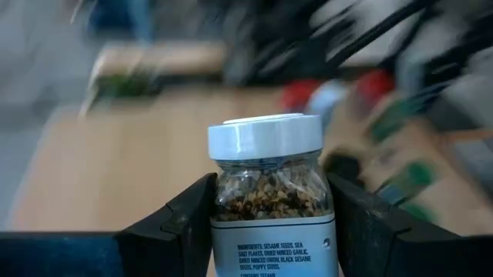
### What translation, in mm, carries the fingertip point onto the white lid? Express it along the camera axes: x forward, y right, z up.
[-28, 0, 21]

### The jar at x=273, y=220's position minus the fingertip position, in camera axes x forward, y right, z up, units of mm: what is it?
[-28, -2, -7]

